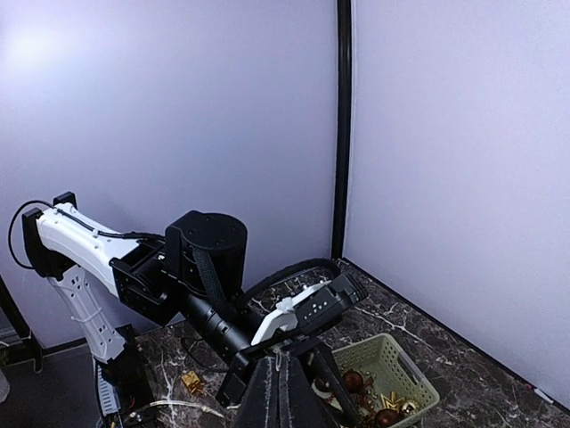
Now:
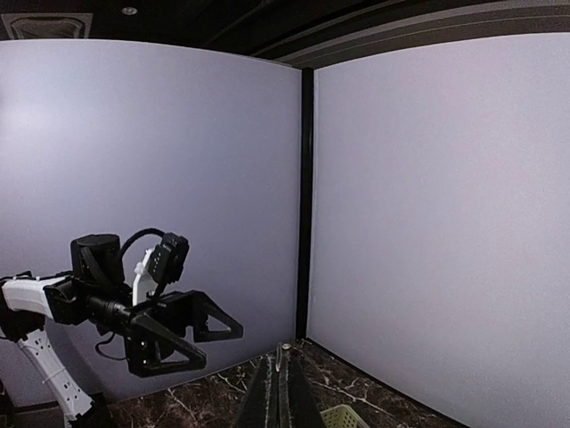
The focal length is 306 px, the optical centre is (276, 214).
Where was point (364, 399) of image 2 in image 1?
[403, 327]
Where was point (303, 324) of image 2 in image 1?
[339, 241]
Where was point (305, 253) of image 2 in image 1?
[344, 166]
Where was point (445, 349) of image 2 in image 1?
[491, 280]
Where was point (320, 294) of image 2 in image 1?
[358, 211]
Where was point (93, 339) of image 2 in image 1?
hidden
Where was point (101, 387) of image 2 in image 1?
[129, 319]
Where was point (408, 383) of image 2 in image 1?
[448, 313]
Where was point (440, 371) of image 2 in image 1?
[483, 303]
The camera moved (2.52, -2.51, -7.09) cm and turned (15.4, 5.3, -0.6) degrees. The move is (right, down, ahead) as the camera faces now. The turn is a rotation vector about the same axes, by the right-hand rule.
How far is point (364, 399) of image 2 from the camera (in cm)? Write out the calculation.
In image 1: (403, 327)
Lens distortion: too large to triangulate
Depth: about 72.0 cm
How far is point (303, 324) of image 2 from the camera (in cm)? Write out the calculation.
In image 1: (339, 241)
Lens distortion: small
Corrected for the turn = (339, 241) rotated by (-15.4, -5.3, 0.6) degrees = (312, 328)
Disparity in x = 312 - 303 = 9 px, too small to triangulate
Depth: about 107.6 cm
